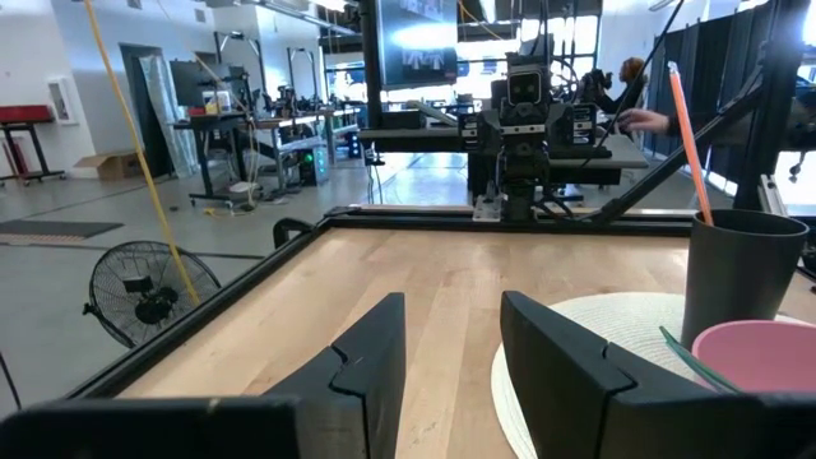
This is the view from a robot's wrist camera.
Relative to the end effector, the cup seen at (746, 249) falls on the right.
The lateral offset of the orange straw from the gripper fingertips is 24.1 cm right.
In the end effector frame, the vertical misalignment between the approach axis and the orange straw is 0.5 cm up.
The fingertips would draw level with the orange straw after a forward move of 28.0 cm.
